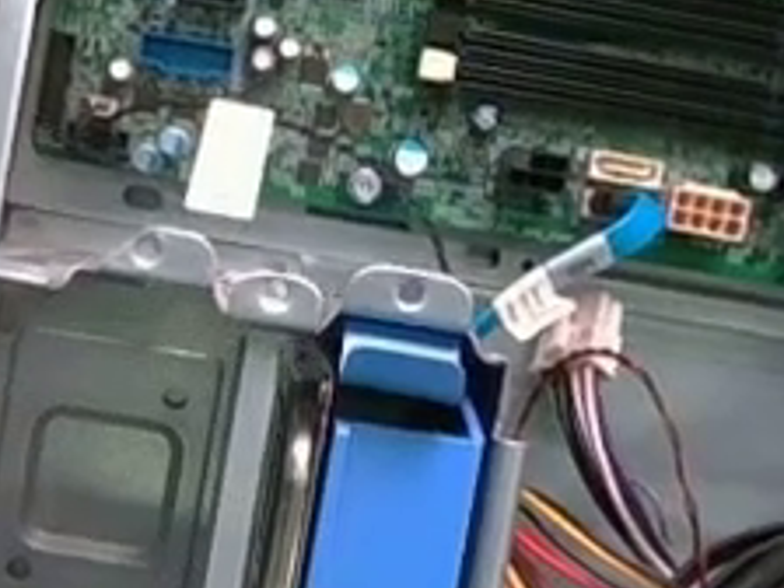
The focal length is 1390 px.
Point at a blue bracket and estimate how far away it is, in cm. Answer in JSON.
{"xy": [404, 470], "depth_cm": 19.0}
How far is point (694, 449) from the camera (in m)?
0.343
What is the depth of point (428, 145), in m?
0.328
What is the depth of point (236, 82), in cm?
32.7
